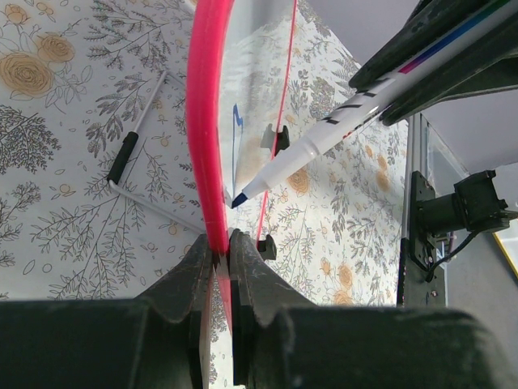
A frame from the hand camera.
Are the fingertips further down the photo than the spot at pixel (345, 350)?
no
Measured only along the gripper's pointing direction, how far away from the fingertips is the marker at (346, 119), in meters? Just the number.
0.013
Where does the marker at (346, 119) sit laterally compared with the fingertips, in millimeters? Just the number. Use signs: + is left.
-41
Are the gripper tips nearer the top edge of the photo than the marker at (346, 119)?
no
